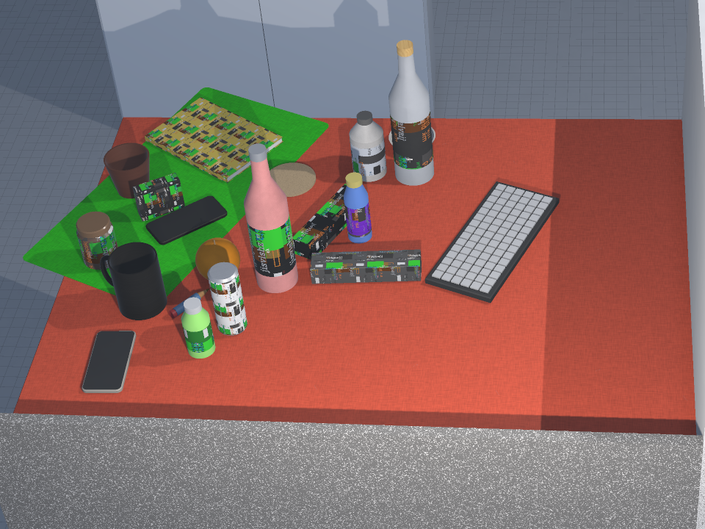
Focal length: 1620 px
Quick one: is the bottle located at (410, 122) under 0.044 meters wide? Yes or no?
Answer: no
How distant is the coaster located at (294, 178) from the box located at (366, 267)?
Answer: 0.34 meters
How wide is the box located at (366, 267) where the fingers would close on it?
Answer: 0.05 meters
What would the box located at (366, 267) measure tip to tip?
Answer: 0.20 meters
dist the bottle located at (410, 122) to the marker located at (181, 307)?
Answer: 0.55 meters
